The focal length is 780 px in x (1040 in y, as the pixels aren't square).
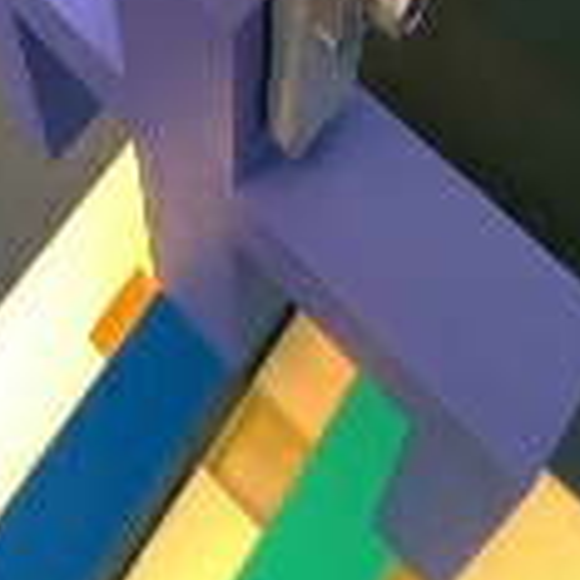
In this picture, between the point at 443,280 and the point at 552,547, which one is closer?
the point at 443,280

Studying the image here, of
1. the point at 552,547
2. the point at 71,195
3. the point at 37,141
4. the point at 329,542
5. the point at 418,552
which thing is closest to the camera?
the point at 418,552

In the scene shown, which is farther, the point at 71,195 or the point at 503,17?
the point at 71,195

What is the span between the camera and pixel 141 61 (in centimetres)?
15.0

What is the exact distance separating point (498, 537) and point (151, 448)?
0.417 feet

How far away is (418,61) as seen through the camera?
35.1 cm

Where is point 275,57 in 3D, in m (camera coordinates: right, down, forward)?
(-0.003, -0.030, 0.132)

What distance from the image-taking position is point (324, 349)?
318 millimetres

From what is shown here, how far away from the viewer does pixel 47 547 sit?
0.849 ft

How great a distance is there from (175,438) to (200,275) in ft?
0.30

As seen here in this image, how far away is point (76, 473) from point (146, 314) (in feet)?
0.17

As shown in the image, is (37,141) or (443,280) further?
(37,141)

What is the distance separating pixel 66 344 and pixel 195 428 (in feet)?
0.23

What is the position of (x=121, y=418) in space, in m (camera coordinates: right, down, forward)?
(-0.060, 0.034, 0.275)

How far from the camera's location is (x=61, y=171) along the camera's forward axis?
1.317 ft

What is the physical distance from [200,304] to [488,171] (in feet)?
0.61

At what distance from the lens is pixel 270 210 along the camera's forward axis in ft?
0.50

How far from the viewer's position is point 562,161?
32.4 centimetres

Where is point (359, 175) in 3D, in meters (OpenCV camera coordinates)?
(0.013, -0.017, 0.154)

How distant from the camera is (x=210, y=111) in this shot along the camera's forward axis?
5.54 inches

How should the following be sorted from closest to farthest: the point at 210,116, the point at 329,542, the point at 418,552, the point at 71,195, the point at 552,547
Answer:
the point at 210,116
the point at 418,552
the point at 329,542
the point at 552,547
the point at 71,195

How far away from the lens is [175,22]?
0.13 metres

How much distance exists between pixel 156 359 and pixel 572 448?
0.635 feet
